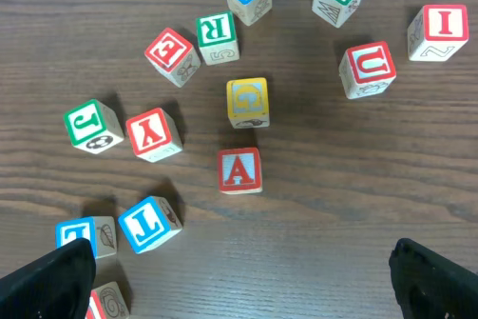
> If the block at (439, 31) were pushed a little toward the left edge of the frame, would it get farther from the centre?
no
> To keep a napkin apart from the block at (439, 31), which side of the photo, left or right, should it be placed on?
left
